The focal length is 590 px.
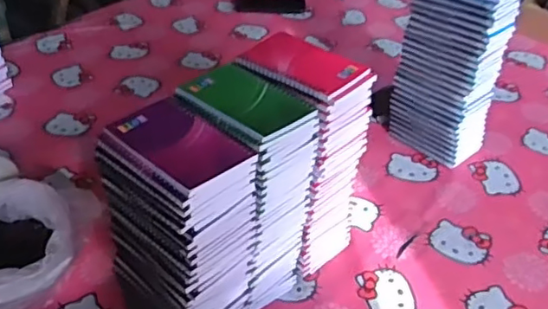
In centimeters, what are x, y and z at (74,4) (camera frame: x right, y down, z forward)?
(-93.9, -70.3, 271.6)

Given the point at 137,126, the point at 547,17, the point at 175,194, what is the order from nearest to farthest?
the point at 175,194 → the point at 137,126 → the point at 547,17

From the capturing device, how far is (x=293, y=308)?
754mm

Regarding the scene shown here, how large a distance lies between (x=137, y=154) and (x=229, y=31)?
0.874m

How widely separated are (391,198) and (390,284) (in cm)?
16.7

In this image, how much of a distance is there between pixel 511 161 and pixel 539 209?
0.363ft

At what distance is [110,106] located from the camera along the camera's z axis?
1.112m

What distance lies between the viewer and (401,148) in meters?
1.021

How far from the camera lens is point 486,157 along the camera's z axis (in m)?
1.021

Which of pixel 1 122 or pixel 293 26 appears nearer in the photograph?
pixel 1 122

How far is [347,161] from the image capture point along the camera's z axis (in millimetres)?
722

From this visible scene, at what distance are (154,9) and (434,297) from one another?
39.39 inches

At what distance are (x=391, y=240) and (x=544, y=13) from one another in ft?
2.655

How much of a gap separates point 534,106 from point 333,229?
23.44 inches

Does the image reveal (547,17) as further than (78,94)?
Yes

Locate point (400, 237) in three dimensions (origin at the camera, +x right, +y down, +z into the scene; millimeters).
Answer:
(182, 120, 856)

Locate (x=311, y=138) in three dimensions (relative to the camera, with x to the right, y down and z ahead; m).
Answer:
(0.039, -0.017, 0.620)

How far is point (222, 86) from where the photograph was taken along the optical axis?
2.070 ft

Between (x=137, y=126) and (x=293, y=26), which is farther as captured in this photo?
(x=293, y=26)

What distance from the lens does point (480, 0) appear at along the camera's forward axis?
32.71 inches

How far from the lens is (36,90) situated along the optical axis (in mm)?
1148

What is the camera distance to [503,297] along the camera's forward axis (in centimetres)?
78.7

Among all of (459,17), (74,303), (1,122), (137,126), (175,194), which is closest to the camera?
(175,194)
